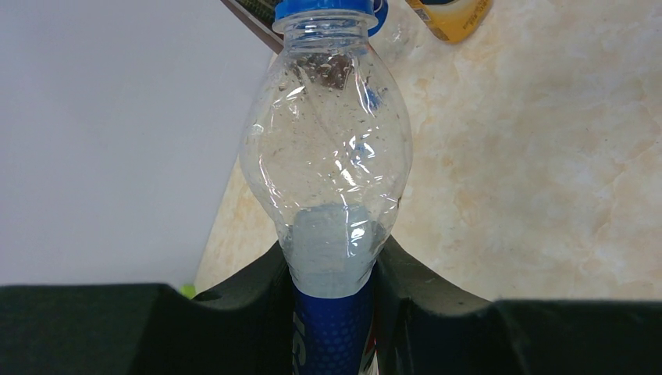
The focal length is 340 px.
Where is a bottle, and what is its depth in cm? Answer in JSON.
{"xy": [325, 155], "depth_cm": 9.1}
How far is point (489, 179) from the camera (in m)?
0.320
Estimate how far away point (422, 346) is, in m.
0.064
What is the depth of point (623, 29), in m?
0.273
